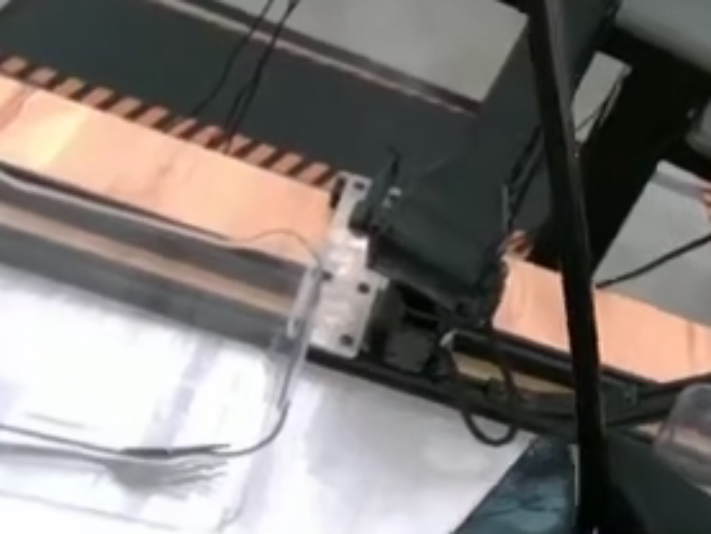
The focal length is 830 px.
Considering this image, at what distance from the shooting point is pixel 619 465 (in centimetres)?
9.1

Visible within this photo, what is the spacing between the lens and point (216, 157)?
73.6cm

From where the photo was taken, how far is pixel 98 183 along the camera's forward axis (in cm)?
68.4

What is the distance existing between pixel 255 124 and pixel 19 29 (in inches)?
22.54

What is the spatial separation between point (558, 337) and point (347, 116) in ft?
5.321

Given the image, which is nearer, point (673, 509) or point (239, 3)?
point (673, 509)

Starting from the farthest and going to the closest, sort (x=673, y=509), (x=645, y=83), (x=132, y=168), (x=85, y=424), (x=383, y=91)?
(x=383, y=91), (x=645, y=83), (x=132, y=168), (x=85, y=424), (x=673, y=509)

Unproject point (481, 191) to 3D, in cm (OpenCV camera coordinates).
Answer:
(8.0, -4.7, 52.4)

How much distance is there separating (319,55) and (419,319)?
76.07 inches

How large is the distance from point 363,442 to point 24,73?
172.4 centimetres

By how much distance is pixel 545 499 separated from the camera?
81 mm

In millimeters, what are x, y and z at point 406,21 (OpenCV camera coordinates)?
(172, -761, 2680)

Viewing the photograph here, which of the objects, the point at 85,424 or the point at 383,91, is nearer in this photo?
the point at 85,424

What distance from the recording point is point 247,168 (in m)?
0.734

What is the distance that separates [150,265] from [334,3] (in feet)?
7.186

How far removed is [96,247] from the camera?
602 mm

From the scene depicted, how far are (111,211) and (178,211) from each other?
0.322 feet

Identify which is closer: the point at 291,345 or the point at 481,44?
the point at 291,345

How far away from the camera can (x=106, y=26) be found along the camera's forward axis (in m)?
2.228

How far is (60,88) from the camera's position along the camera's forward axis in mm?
2029

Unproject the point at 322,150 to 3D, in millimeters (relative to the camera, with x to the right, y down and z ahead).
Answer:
(-71, -280, 2103)

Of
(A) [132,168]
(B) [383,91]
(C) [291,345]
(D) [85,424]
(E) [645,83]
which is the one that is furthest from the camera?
(B) [383,91]

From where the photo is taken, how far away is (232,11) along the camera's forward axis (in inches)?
97.39
